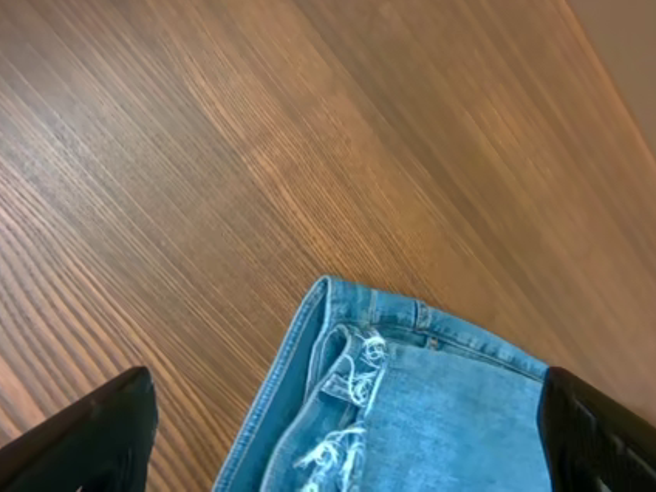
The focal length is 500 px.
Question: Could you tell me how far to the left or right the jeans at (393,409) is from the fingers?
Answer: 29 mm right.

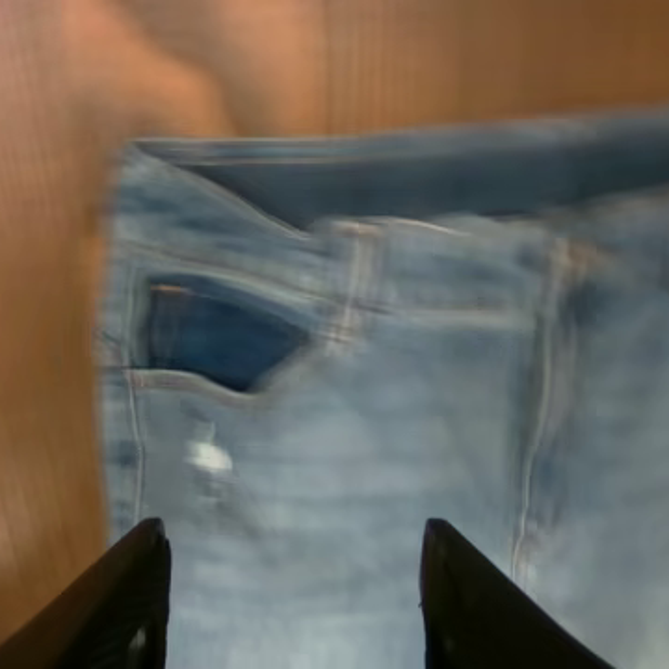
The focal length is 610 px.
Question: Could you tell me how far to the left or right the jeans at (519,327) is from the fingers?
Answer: 108 mm right.

